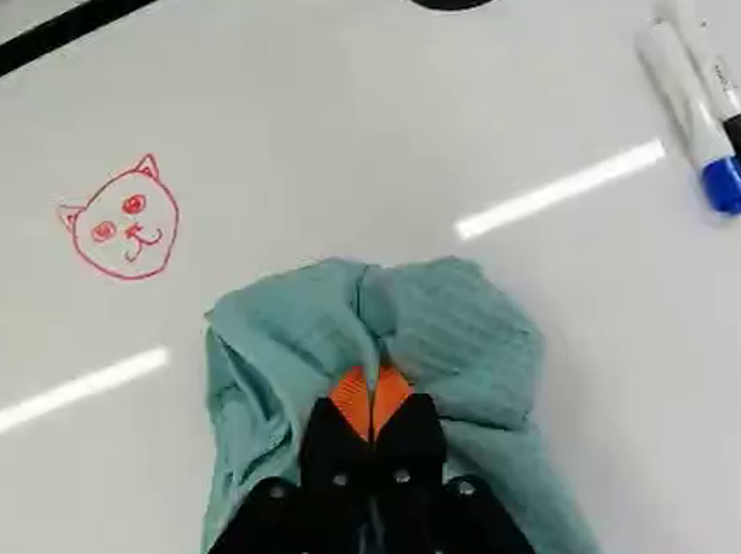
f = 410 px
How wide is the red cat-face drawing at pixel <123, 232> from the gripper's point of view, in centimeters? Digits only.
7.1
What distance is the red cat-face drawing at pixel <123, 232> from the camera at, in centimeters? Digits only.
27.2
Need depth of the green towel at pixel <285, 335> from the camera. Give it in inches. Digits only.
7.6
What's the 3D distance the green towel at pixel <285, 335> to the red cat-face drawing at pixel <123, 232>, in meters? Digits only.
0.159
